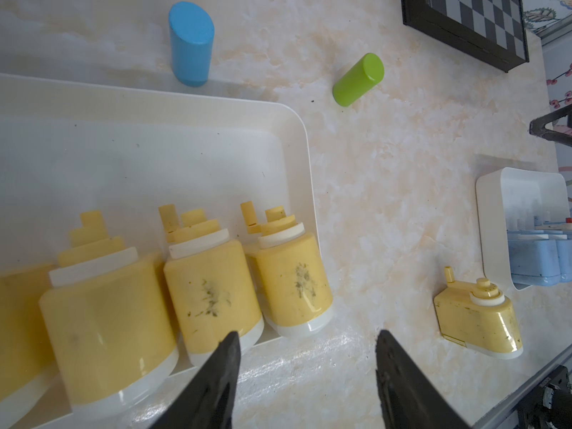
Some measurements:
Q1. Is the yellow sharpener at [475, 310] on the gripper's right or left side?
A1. right

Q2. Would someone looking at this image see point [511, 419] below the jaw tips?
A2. yes

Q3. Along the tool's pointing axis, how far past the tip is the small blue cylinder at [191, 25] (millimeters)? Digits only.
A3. 144

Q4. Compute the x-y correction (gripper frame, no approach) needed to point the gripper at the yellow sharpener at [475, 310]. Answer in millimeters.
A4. right: 201; down: 148

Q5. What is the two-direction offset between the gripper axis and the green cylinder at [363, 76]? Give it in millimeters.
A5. right: 54; up: 90

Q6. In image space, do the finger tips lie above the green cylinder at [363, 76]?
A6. no

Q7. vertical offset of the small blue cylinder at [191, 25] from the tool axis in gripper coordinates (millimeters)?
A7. up: 119

